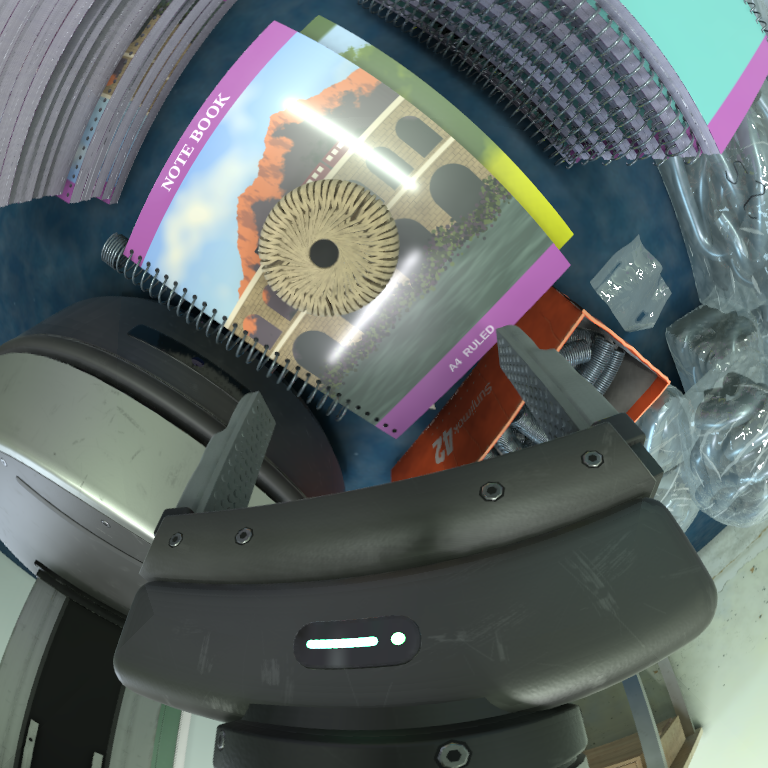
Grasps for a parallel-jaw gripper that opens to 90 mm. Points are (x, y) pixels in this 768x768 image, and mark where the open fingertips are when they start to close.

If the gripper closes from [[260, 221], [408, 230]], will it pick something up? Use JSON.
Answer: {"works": true}

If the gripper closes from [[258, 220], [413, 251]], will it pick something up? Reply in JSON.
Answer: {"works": true}

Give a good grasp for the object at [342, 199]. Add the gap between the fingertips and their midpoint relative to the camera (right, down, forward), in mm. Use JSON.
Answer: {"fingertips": [[270, 195], [391, 293]], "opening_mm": 90, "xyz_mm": [-29, -78, 177]}

